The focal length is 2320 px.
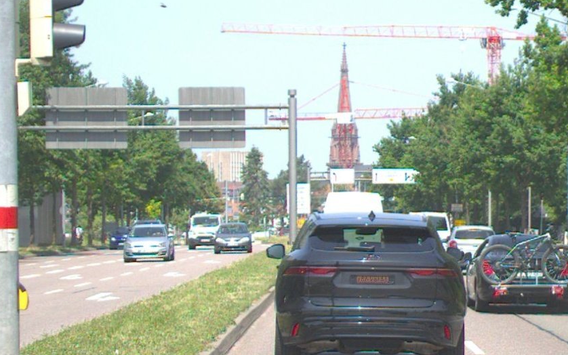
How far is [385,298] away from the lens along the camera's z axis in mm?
21987

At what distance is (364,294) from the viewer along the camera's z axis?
22.2 m

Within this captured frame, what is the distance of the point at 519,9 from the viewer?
59.8 m

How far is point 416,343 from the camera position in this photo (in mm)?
22364

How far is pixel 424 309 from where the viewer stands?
22.2m

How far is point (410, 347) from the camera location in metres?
22.4

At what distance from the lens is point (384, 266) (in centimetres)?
2223

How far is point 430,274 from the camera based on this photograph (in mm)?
22174
